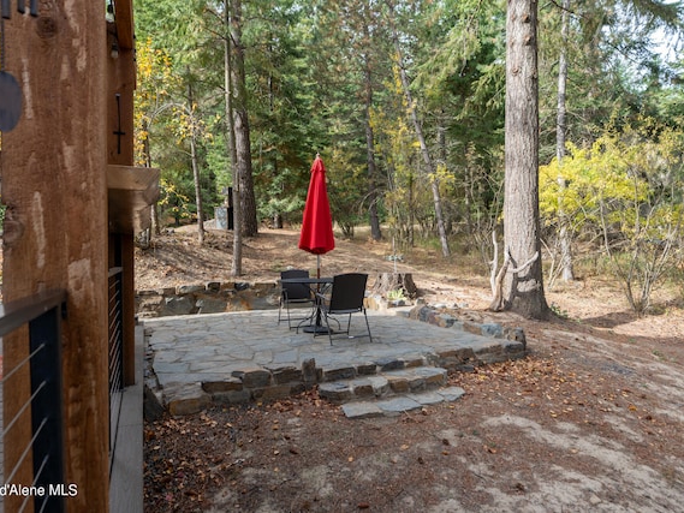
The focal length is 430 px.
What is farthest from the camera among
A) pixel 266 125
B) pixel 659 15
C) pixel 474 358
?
pixel 266 125

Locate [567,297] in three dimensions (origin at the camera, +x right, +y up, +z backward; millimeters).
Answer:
(5183, -936, -9959)

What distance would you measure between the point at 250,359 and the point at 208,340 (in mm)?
1178

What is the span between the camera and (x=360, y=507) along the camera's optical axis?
2407mm

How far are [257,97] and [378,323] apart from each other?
30.8 ft

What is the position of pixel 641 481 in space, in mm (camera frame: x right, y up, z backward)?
(1922, -1443, -2791)

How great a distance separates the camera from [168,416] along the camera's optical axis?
3253mm

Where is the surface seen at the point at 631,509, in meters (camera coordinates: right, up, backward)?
(1.66, -1.45, -2.49)

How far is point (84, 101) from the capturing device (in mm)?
1213

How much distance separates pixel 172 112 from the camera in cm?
1087

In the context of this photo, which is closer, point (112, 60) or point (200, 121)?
point (112, 60)

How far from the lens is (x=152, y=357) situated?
4482 mm

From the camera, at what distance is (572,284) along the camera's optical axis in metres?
11.3

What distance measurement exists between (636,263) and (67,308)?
35.2 feet

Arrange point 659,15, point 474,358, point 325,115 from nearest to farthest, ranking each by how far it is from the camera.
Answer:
point 474,358, point 659,15, point 325,115

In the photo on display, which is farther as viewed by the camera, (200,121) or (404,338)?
(200,121)

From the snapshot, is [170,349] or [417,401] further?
[170,349]

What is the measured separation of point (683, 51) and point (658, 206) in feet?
10.0

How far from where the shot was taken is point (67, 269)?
47.1 inches

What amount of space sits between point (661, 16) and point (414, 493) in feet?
31.5

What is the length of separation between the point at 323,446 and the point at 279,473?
42 cm

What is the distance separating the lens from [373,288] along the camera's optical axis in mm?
9310

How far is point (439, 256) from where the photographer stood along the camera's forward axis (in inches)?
592
